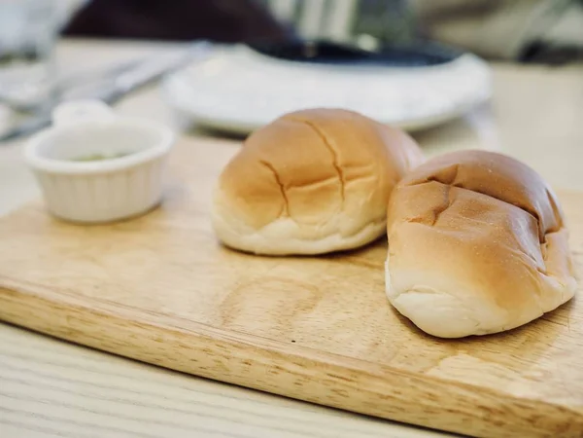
Depth-wise, which is further back, the white plate near column 302, row 84 or the bread roll near column 312, row 183?
white plate
What depth does the camera see the white ramekin near column 98, row 176 at, in inches? Just the number.
18.7
What's the depth of the point at column 265, row 341 in this frame, in inches? Just the number.
15.3
Is the point at column 24, row 220 at less than 29 inches from the camera?
Yes.
What depth would a depth sensor at the camera report for the point at column 299, row 216, in inches? Just the number.
17.4
How far is the bread roll near column 312, row 183 away from the white ramekin near column 98, row 176, in inches? Just the number.
4.3
How far does the camera sit from the point at column 511, row 1, in inches? Just the number.
32.3
The point at column 299, row 216 and the white plate near column 302, row 84: distance, in inches? Just the number.
8.6
